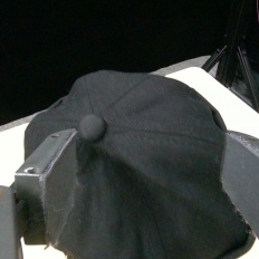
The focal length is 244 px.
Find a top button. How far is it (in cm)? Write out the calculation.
Location: (92, 127)
Endpoints: (80, 124), (104, 132)
Size in pixels = √((104 - 80)² + (132 - 124)²) = 25 px
True size ≈ 1.5 cm
Depth = focal length × true size / size in pixels = 244 × 1.5 / 25 = 14.6 cm
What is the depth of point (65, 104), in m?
0.166
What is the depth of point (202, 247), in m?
0.148
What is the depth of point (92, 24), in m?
1.042
